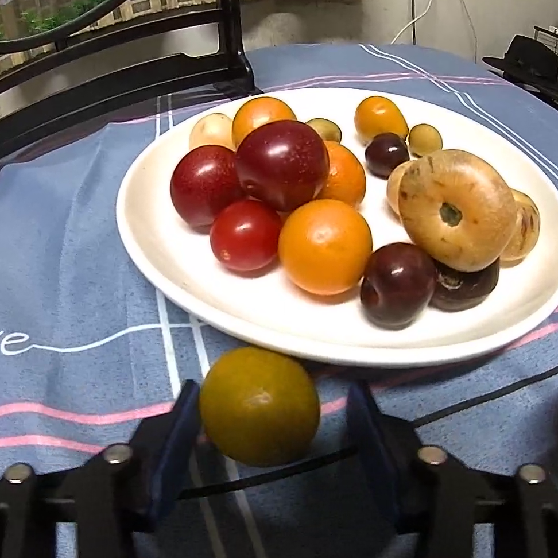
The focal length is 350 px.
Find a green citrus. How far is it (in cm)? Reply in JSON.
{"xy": [260, 406], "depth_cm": 9.5}
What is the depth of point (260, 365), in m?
0.101
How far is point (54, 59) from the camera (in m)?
0.232
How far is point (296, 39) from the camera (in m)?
0.809
